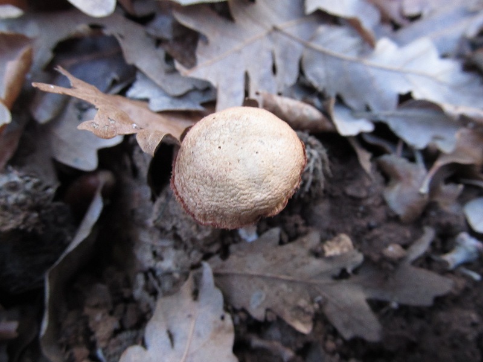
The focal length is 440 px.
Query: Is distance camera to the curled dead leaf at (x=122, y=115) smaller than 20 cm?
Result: yes
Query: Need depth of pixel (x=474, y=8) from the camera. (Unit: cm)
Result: 18.7 cm
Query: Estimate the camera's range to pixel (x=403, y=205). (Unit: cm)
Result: 15.7 cm
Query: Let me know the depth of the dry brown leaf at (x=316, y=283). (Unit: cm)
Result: 14.3 cm
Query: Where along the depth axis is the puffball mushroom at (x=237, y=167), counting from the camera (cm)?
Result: 10.5 cm
